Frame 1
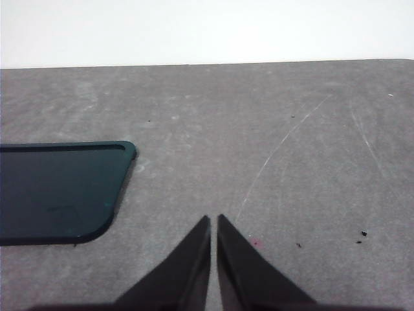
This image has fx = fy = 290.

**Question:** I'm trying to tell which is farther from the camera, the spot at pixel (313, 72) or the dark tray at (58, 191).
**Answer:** spot at pixel (313, 72)

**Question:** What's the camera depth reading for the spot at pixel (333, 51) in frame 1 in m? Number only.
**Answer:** 0.676

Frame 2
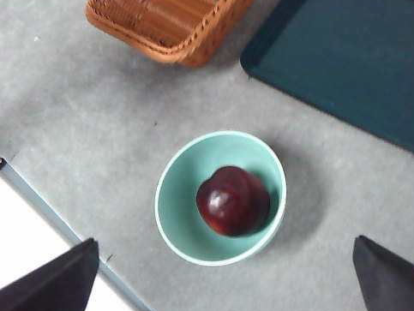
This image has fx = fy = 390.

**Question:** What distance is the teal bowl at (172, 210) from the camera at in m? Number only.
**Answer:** 0.371

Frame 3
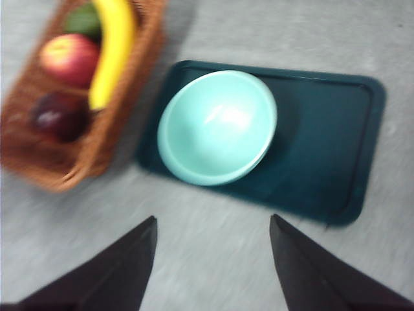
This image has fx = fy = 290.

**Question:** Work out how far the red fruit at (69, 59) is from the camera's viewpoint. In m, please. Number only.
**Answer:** 0.388

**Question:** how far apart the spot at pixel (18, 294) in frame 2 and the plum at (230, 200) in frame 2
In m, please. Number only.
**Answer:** 0.237

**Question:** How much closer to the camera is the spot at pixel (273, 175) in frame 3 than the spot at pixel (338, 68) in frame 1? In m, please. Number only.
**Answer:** 0.327

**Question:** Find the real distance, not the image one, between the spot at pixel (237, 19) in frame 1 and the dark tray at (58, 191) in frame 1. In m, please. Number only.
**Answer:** 0.511

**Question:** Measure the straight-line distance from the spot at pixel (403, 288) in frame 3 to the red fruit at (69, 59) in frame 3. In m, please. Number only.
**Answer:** 0.447

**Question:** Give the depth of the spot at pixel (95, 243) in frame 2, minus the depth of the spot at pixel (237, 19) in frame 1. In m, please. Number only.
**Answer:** -0.509

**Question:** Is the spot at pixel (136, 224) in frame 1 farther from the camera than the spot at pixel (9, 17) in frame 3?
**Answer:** nope

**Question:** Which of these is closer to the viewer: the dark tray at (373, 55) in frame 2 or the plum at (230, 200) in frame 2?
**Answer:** plum

